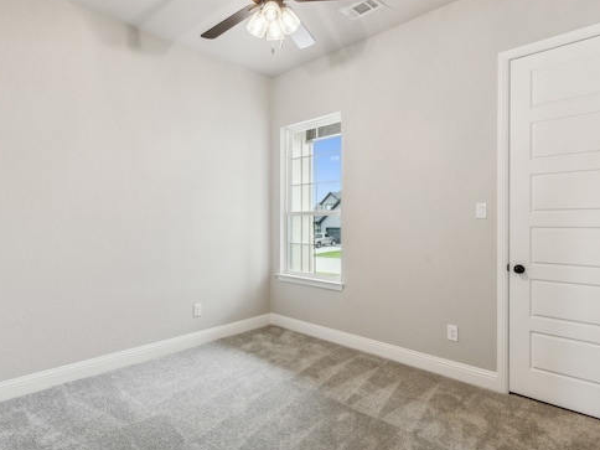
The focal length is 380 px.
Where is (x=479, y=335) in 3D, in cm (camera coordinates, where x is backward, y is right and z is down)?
(-285, 127, 79)

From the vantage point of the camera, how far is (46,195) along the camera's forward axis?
8.49ft

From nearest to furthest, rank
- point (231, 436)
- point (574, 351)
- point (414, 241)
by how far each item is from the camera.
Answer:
point (231, 436), point (574, 351), point (414, 241)

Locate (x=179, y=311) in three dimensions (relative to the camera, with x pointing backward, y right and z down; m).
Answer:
(-3.41, -1.12, 0.79)

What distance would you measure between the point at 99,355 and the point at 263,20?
2.70 metres

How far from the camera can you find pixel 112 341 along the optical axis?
9.71ft

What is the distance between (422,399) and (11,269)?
2.90 m

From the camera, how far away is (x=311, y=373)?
297cm

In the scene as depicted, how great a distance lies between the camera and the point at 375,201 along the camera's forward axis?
11.1ft

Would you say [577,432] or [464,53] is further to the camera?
[464,53]

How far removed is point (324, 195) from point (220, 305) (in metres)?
1.55

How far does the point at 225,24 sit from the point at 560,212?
2453mm

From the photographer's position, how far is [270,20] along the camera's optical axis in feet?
7.10

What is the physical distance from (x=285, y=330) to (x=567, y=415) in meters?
2.37

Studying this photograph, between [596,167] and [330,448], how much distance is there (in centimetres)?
225

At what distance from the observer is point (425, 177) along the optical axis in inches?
122

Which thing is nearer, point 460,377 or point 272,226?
point 460,377

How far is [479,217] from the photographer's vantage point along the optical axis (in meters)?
2.84

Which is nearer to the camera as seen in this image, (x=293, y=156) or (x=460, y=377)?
(x=460, y=377)

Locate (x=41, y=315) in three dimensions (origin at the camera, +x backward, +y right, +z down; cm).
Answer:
(-258, -185, 65)

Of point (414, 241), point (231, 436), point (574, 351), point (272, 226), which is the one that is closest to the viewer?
point (231, 436)

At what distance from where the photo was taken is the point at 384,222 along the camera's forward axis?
334 centimetres

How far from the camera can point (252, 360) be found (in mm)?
3210
